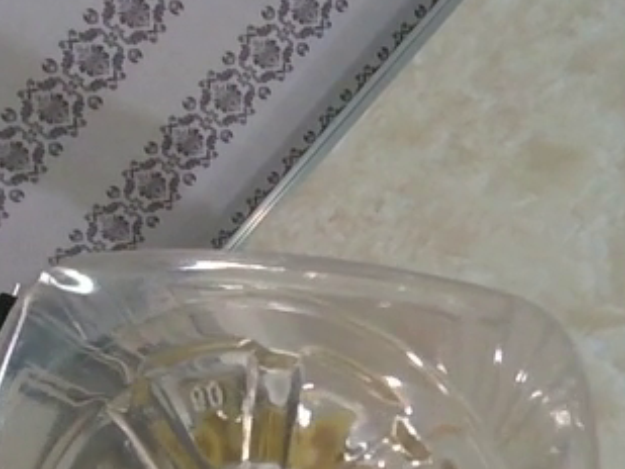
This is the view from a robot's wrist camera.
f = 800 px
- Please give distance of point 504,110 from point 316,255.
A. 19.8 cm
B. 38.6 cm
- A
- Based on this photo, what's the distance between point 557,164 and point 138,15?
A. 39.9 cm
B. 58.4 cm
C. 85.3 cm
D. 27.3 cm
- A
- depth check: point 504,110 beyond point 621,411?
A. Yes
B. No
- A
